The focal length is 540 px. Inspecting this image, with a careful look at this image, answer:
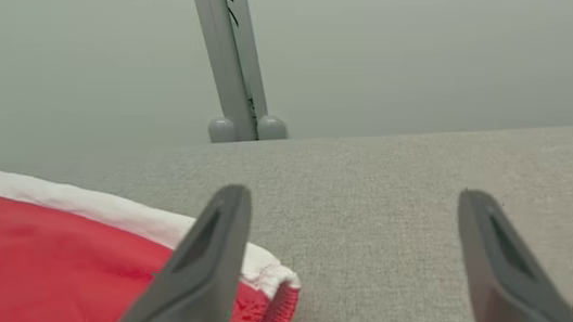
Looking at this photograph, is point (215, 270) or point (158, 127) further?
point (158, 127)

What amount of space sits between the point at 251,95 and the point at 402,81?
0.671 ft

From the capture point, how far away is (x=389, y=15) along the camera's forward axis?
626mm

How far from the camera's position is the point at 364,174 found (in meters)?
0.361

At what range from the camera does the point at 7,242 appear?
30.7cm

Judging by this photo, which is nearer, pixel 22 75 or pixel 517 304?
pixel 517 304

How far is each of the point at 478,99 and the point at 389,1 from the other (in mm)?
172

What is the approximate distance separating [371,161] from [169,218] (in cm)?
15.0

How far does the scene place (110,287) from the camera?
0.853 feet

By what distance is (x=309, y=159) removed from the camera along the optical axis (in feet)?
1.286

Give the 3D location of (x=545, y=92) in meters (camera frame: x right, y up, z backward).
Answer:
(0.329, 0.089, -0.638)

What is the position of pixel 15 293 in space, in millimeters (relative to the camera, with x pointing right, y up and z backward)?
(-132, -65, -272)

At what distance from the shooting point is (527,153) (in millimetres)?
359

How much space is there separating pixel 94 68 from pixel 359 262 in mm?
575

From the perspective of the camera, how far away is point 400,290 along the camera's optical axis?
0.256m

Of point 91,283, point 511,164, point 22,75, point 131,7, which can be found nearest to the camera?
point 91,283

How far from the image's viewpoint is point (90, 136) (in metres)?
0.800

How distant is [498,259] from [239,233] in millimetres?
45

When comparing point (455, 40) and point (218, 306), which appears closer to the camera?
point (218, 306)

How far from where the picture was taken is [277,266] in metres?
0.225

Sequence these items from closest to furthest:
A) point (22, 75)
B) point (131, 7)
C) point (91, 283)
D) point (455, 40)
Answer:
1. point (91, 283)
2. point (455, 40)
3. point (131, 7)
4. point (22, 75)

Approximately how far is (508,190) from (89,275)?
0.799 feet

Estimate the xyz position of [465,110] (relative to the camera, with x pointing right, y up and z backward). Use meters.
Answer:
(0.233, 0.069, -0.671)
